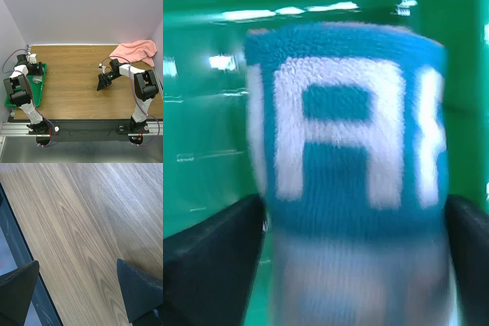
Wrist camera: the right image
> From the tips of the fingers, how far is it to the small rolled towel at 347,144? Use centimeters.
4.5cm.
